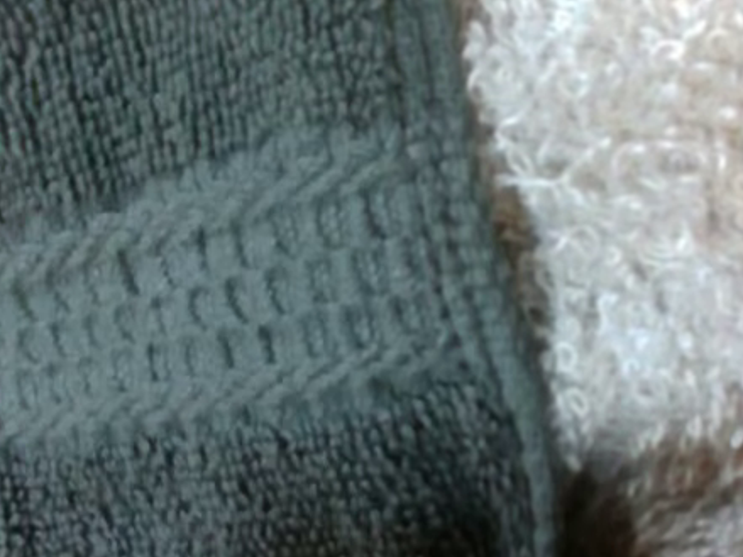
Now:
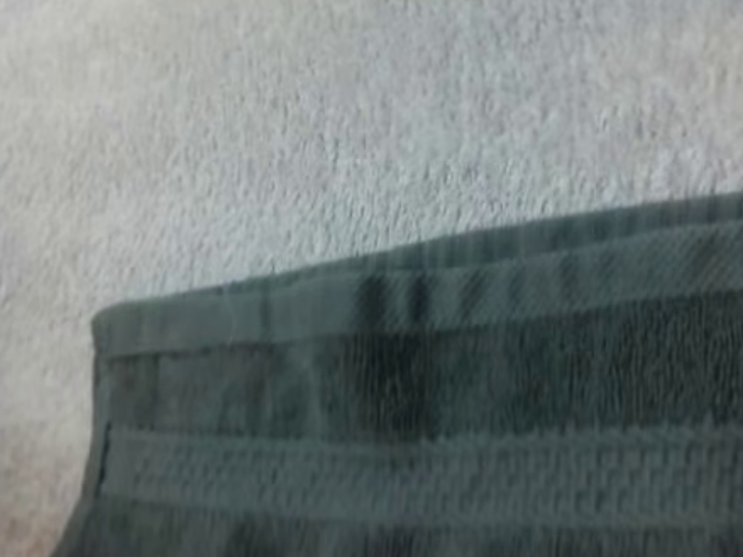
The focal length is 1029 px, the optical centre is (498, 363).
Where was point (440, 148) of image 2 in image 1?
out of view
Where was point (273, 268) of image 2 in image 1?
out of view
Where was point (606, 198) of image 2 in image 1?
out of view
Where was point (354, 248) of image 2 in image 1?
out of view
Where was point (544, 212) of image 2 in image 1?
out of view
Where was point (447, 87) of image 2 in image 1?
out of view
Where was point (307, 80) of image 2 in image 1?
out of view
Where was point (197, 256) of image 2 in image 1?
out of view
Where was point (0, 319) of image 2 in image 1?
out of view
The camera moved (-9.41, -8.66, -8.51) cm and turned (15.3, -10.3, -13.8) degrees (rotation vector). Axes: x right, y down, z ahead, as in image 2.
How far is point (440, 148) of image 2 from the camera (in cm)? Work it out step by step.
In image 1: out of view, so can't triangulate
Depth ≈ 28.9 cm
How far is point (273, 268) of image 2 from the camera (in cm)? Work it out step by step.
In image 1: out of view, so can't triangulate
Depth ≈ 32.5 cm
